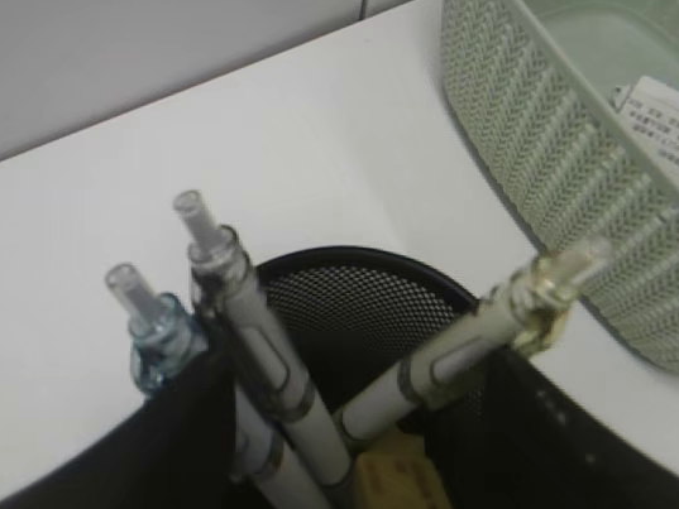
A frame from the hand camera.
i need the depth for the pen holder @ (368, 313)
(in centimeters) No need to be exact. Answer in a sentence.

The camera is separated from the pen holder @ (368, 313) by 16 cm.

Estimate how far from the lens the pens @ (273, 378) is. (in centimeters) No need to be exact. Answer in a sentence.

The z-distance from the camera to the pens @ (273, 378) is 14 cm.

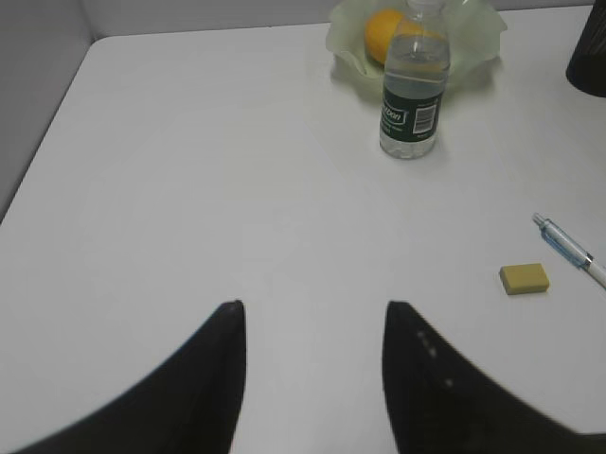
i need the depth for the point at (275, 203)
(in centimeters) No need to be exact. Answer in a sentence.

The camera is separated from the point at (275, 203) by 46 cm.

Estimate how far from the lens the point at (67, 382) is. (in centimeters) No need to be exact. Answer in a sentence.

The z-distance from the camera to the point at (67, 382) is 35 cm.

